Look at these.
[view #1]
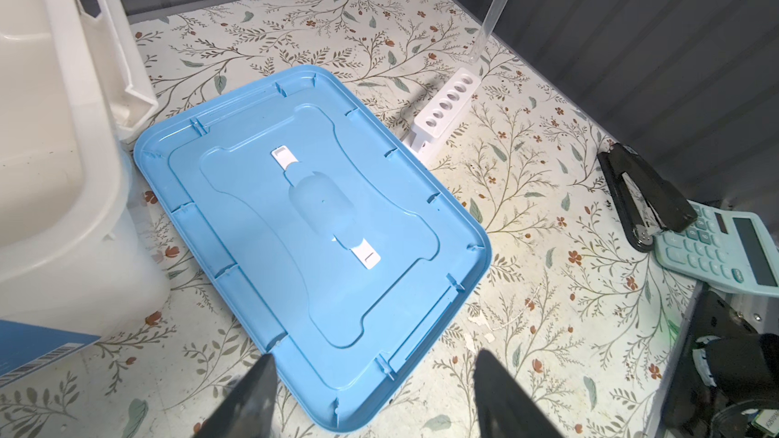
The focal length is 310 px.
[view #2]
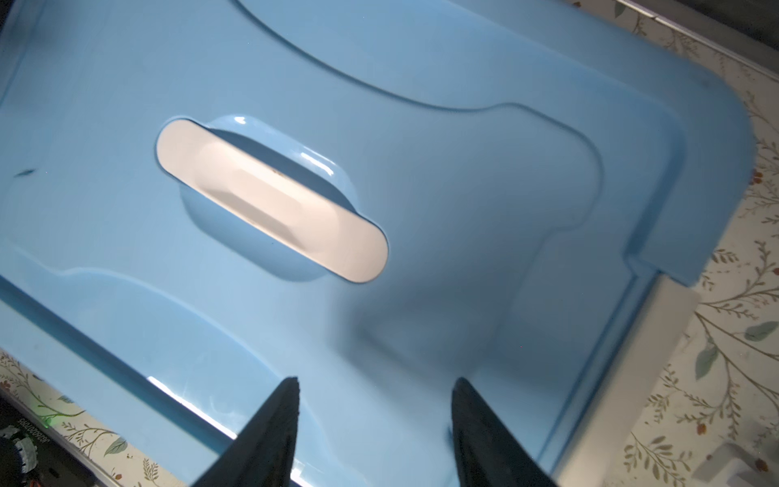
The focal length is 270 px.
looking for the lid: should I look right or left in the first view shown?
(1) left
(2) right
1
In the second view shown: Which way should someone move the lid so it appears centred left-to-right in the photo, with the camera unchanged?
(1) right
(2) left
2
